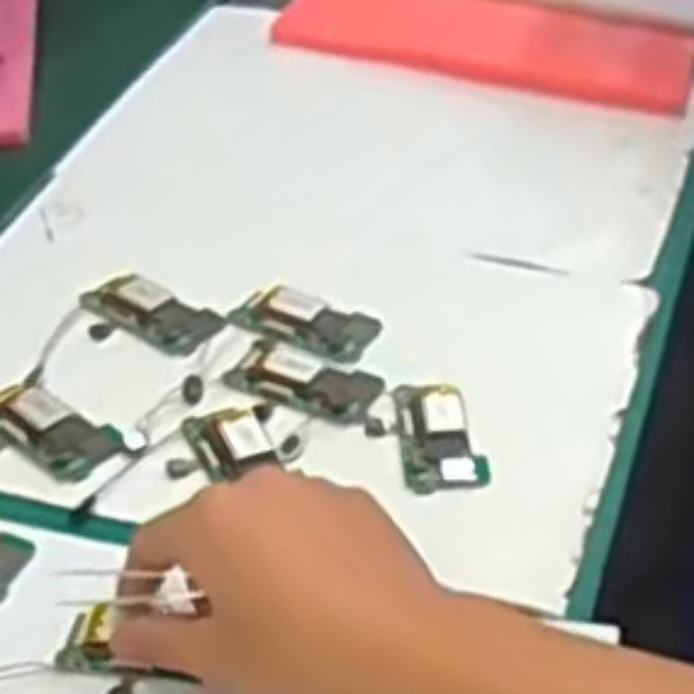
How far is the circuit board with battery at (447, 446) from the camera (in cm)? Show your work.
Endpoints: (441, 383), (441, 491)
Real size: about 5.1 cm
Size in the image = 491 - 383 = 108 px
Focal length: about 1420 px
Distance from the camera = focal length * real size / size in the image = 1420 * 5.1 / 108 = 67.1 cm
